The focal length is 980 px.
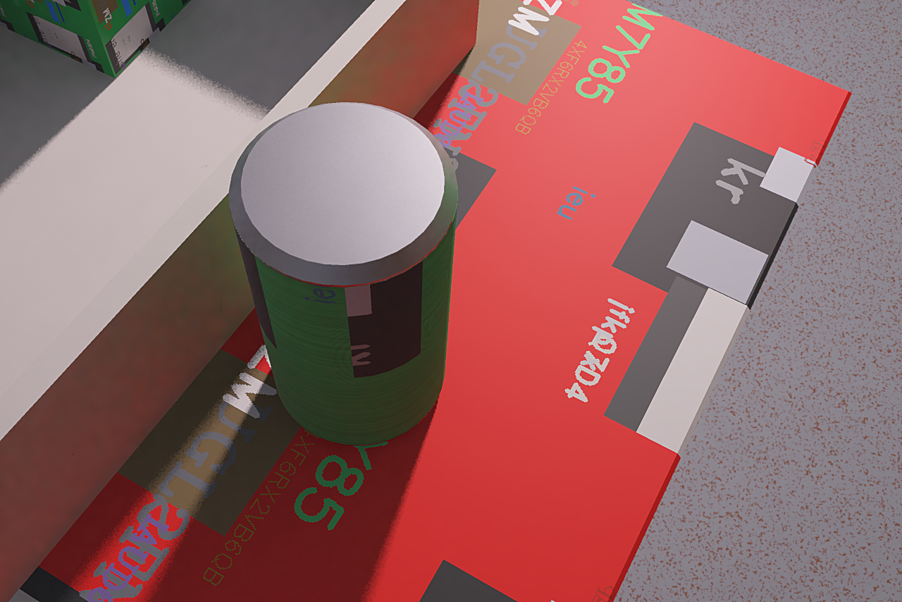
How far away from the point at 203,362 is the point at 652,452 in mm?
176

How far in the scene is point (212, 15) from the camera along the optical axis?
477 millimetres

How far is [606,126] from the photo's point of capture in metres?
0.455

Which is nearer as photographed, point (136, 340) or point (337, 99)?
point (136, 340)

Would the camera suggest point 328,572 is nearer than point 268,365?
Yes

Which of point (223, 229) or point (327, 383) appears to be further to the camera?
point (223, 229)

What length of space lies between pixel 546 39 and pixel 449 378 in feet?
0.630

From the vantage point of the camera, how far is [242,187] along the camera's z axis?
0.912 feet

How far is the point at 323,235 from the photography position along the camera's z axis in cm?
27.1

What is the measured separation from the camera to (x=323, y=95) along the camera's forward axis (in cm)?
36.3

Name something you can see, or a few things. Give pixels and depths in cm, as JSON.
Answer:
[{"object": "can", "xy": [349, 265], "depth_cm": 26.6}]

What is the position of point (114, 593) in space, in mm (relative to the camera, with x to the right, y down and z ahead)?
(-116, 101, 339)

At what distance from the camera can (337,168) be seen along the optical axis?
283 mm

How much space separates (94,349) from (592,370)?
0.188 m

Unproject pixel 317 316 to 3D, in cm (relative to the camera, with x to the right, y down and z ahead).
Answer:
(-3.9, 0.5, 28.4)

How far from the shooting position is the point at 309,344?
30.0cm

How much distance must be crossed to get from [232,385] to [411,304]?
12.0cm

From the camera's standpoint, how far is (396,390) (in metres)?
0.333
